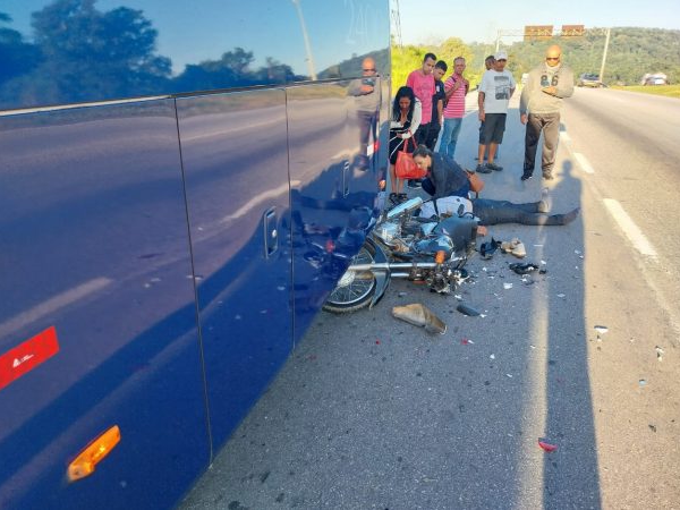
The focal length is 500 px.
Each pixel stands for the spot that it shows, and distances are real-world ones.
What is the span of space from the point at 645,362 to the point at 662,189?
20.9 ft

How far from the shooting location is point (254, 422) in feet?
9.90

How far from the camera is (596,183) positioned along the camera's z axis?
9161 mm

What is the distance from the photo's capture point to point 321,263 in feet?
10.5

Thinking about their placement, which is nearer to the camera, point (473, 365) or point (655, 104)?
point (473, 365)

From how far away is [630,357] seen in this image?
3.71 meters

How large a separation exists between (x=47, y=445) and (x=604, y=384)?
10.9 feet

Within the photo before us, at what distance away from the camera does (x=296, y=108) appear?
2.56 m

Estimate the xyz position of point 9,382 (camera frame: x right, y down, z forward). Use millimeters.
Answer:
(-731, 282, 1119)

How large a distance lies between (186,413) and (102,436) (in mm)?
412

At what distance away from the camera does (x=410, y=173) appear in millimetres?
6288

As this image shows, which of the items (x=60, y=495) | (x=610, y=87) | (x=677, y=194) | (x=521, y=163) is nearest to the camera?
(x=60, y=495)

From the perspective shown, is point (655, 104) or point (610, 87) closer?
point (655, 104)

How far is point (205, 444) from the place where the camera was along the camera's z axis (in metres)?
1.93

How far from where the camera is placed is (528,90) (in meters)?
8.72

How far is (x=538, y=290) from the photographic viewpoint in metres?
4.77

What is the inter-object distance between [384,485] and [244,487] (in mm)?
707

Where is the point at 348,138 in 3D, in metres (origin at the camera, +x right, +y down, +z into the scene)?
(0.06, -0.83, 3.62)

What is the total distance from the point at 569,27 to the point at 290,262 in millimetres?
77978

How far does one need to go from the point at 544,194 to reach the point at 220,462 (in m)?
6.48

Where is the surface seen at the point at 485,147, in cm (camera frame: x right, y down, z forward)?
(286, -210, 987)

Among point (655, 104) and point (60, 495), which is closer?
point (60, 495)

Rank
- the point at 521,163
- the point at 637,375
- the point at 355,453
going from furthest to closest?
the point at 521,163, the point at 637,375, the point at 355,453
